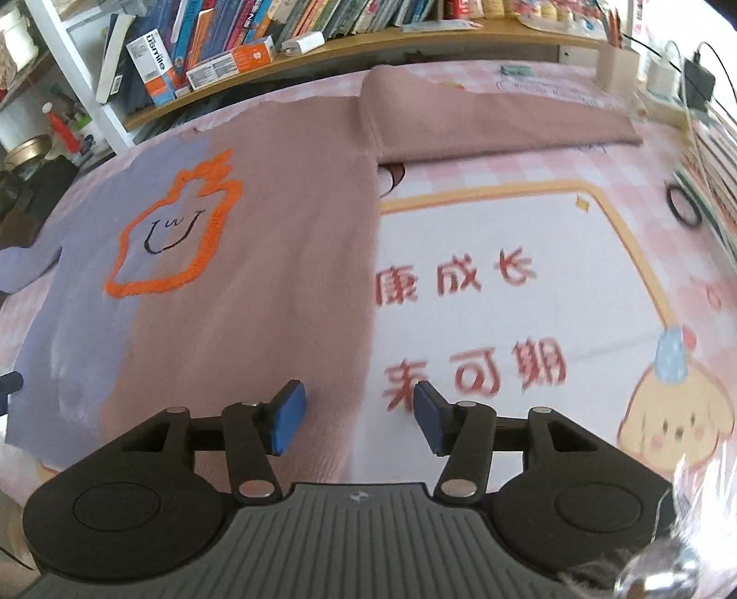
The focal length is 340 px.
(1) what is distance between the spot at pixel (x=214, y=408) and the bookshelf at pixel (x=368, y=44)
I need it in mm. A rough figure will do. Answer in JSON.
Solution: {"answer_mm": 511}
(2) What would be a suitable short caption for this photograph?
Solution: Robot gripper above a partly spread garment
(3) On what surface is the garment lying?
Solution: A table with a pink checked covering
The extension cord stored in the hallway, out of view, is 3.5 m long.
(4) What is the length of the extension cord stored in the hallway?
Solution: 3.5 m
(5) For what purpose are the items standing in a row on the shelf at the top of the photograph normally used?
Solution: Reading
